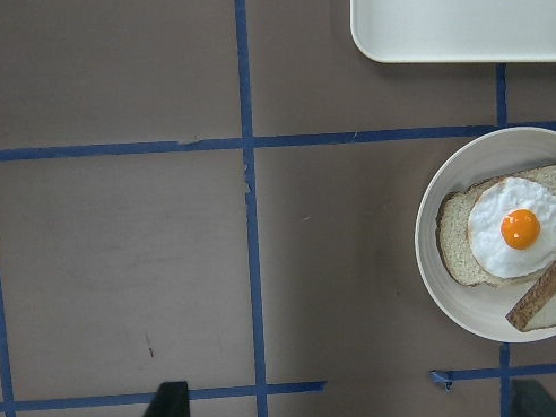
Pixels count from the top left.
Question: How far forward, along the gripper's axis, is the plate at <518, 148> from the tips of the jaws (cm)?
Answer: roughly 33.8 centimeters

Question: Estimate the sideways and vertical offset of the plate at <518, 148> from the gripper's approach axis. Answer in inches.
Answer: 7.2 inches right, then 2.9 inches up

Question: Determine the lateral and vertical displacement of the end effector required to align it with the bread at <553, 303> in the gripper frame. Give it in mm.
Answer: 184 millimeters right, then 48 millimeters down

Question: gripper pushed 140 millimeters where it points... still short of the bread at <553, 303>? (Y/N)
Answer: Y

